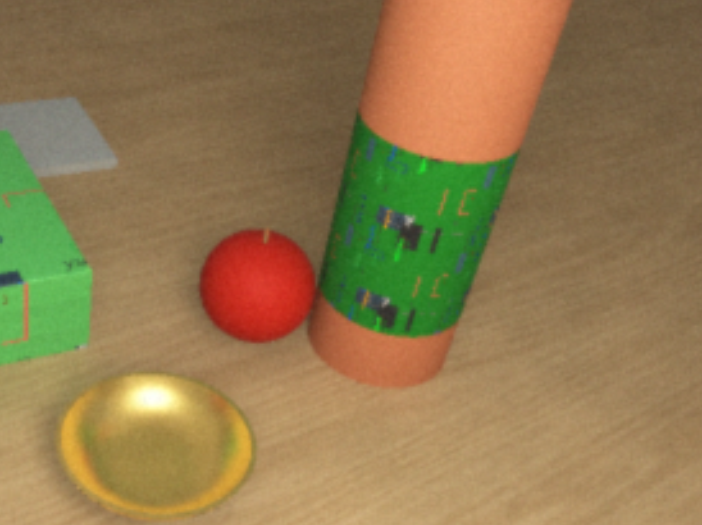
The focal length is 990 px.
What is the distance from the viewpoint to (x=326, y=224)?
737 mm

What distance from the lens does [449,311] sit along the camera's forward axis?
1.910ft

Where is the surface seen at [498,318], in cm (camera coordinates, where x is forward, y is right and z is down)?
(68.2, 9.6, 3.8)

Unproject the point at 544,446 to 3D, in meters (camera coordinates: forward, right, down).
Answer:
(0.588, 0.109, 0.106)

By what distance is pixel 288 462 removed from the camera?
53.5 cm

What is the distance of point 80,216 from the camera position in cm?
68.4

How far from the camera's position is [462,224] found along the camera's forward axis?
541 millimetres

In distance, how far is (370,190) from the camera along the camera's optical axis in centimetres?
53.9

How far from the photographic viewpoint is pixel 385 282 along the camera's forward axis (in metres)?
0.56

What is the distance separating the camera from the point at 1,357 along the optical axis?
21.36 inches

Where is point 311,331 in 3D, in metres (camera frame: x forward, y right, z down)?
(0.619, -0.024, 0.043)

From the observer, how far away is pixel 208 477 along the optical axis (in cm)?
50.7
